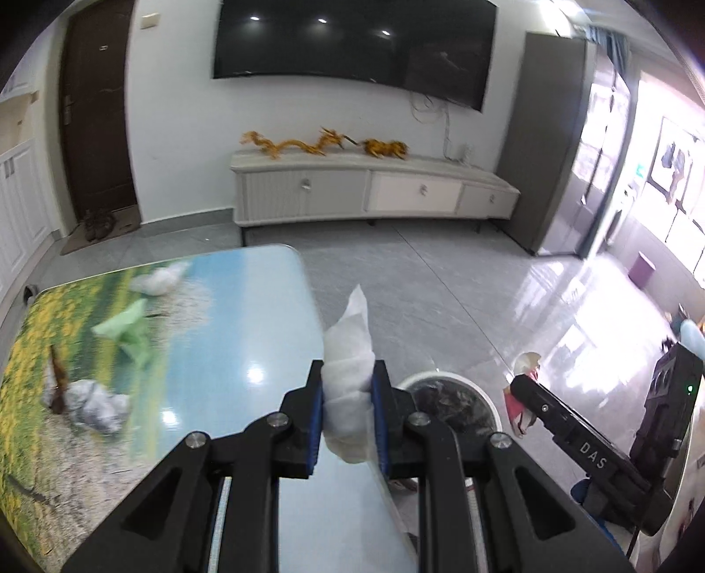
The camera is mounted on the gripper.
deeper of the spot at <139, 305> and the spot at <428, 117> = The spot at <428, 117>
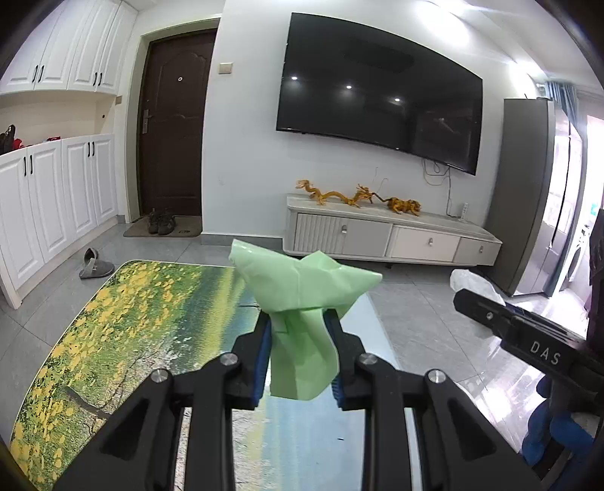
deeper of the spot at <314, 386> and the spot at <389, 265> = The spot at <389, 265>
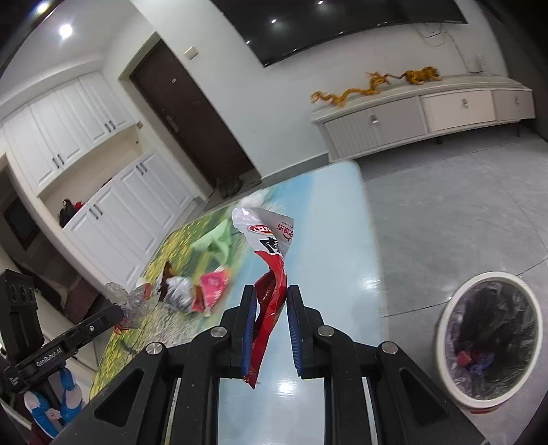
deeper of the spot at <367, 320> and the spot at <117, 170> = The spot at <117, 170>
